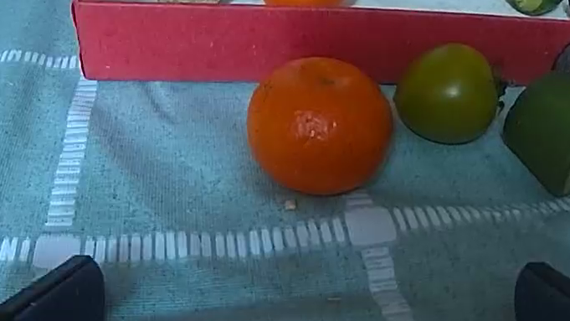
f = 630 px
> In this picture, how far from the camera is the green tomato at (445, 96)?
0.199 metres
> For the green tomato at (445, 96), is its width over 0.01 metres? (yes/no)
yes
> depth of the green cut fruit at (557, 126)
0.185 metres
